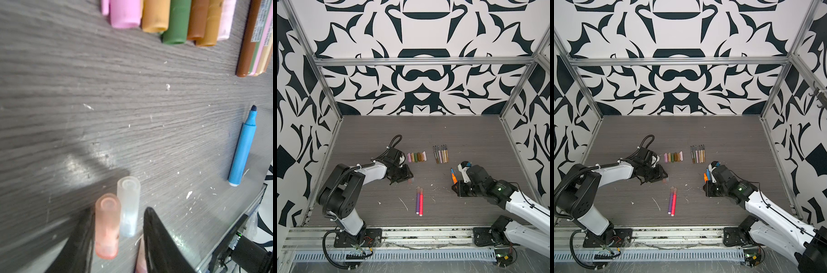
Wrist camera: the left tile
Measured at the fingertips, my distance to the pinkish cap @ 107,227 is 0.007 m.
